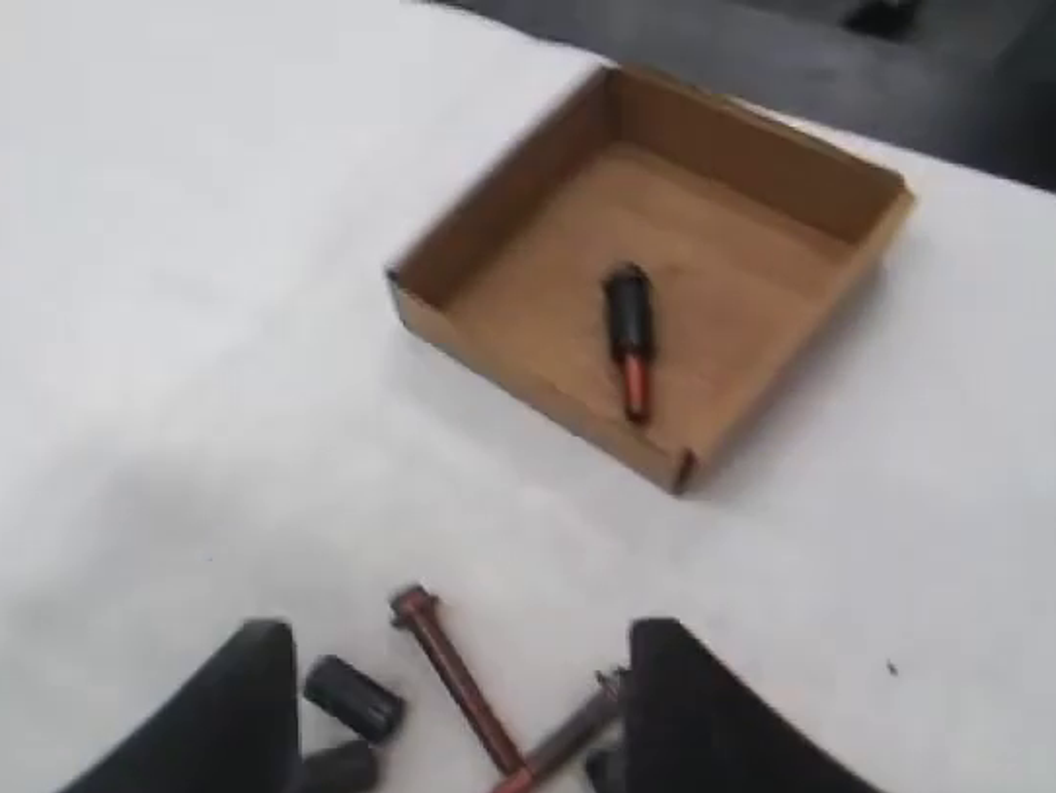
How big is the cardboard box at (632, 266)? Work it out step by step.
Physical size ≈ 16.4 cm
Edges: (524, 399), (757, 114)
Size in the image = √((757 - 524)² + (399 - 114)²) = 368 px
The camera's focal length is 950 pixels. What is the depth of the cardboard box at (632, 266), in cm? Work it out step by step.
Depth = focal length × physical size / size in the image = 950 × 16.4 / 368 = 42.3 cm
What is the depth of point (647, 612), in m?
0.35
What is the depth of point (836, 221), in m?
0.41
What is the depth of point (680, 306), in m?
0.41
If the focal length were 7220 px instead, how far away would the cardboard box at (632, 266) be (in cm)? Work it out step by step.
Depth = focal length × physical size / size in the image = 7220 × 16.4 / 368 = 321.8 cm
